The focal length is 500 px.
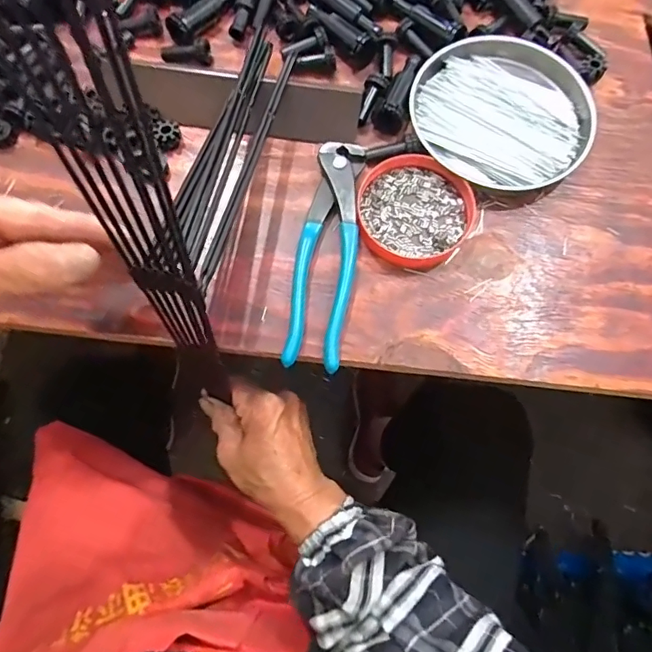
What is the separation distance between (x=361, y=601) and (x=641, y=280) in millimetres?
285

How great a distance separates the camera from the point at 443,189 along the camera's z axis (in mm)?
366

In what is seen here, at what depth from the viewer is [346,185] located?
0.35 meters

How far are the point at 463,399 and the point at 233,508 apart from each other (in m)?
0.42

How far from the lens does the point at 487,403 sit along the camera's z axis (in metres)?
0.79

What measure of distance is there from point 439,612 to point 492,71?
39.1cm

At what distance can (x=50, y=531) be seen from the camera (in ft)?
1.59

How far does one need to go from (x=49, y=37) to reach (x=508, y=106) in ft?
1.20

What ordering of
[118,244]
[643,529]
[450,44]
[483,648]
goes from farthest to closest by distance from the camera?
[643,529], [450,44], [483,648], [118,244]

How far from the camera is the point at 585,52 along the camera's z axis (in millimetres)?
399

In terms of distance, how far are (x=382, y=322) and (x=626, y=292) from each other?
171mm

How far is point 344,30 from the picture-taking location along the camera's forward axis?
398 mm

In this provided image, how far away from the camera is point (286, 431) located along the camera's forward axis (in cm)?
36.8

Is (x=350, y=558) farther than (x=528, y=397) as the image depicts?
No

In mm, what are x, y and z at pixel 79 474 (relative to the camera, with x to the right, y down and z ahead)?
(-245, 148, 501)

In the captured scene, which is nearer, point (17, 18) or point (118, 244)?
point (118, 244)

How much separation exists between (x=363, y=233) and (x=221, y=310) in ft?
0.37

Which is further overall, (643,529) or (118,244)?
(643,529)

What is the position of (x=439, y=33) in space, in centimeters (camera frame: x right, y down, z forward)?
(8.8, -22.7, 39.0)

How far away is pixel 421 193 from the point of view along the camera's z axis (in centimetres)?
36.5

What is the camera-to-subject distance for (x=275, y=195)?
1.212ft

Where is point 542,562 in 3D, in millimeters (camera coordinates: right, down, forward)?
(395, 430, 915)

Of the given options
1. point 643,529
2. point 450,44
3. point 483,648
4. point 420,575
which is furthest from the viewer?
point 643,529
